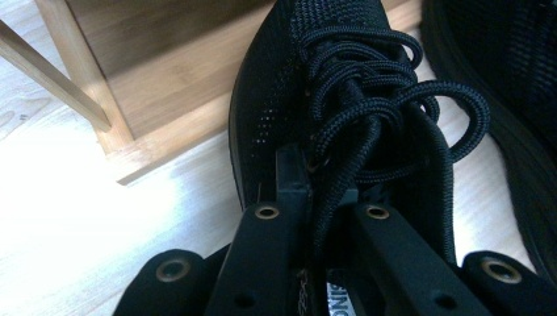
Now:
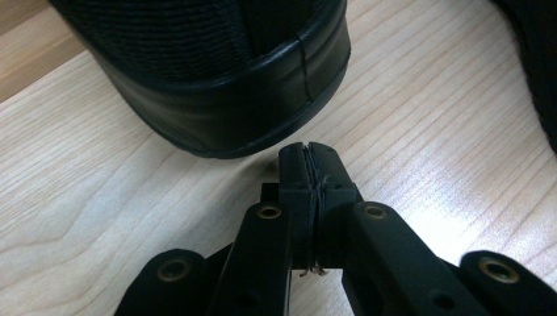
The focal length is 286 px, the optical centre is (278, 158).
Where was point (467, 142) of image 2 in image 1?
[468, 234]
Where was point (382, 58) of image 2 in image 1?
hidden
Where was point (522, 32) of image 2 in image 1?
[508, 160]
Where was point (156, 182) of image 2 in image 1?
hidden
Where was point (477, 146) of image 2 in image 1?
[475, 238]
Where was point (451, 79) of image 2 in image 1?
[460, 188]
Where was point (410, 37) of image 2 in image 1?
hidden
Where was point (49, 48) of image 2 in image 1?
[194, 137]
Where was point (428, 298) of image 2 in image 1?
on the gripper
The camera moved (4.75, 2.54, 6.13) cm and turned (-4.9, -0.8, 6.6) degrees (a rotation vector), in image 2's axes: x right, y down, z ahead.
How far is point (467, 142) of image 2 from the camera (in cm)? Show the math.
Same point in image 1: (468, 234)
Lens distortion: small
With the camera's turn undone = (468, 234) rotated by (4.9, 0.8, -6.6) degrees = (477, 187)
Disparity in y = 187 - 142 = 45 px
Pixels from centre = 187 - 158 = 29 px
Depth = (focal length * move down - pixels from centre * move ahead) / disparity = (286 * 2.54 - 29 * 6.13) / 45 = (726.44 - 177.77) / 45 = 548.67 / 45 = 12.2 cm
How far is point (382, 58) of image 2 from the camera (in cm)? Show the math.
Same point in image 1: hidden, so can't triangulate
Estimated depth ~ 13.2 cm
